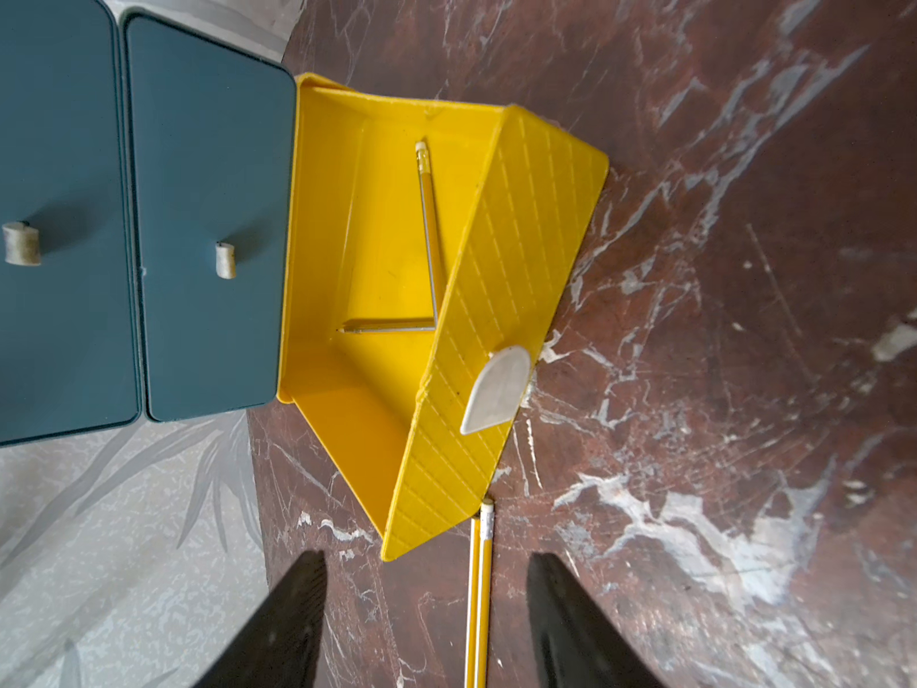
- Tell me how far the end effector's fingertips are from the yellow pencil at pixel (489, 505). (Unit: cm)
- Something like 13.0 cm.
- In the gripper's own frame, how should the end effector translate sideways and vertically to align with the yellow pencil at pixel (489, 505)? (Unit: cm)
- Shift 3.5 cm to the right and 8.3 cm down.
